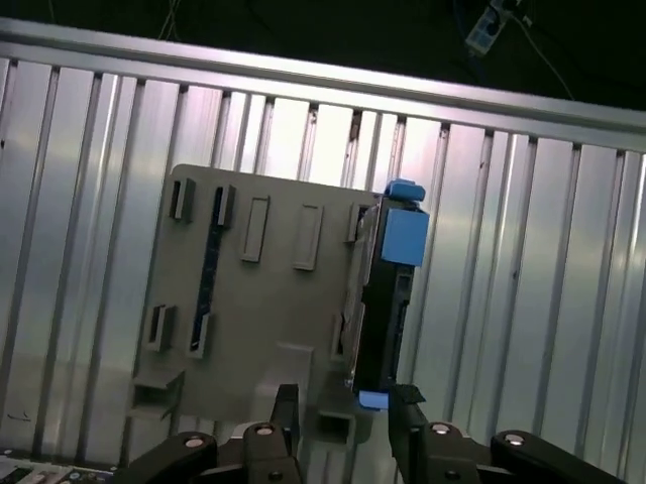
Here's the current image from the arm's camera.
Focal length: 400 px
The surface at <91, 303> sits 36 cm from the camera.
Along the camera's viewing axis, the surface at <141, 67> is 36 cm out.
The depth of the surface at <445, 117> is 36 cm.
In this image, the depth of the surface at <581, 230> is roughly 36 cm.
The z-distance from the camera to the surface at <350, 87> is 37 cm.
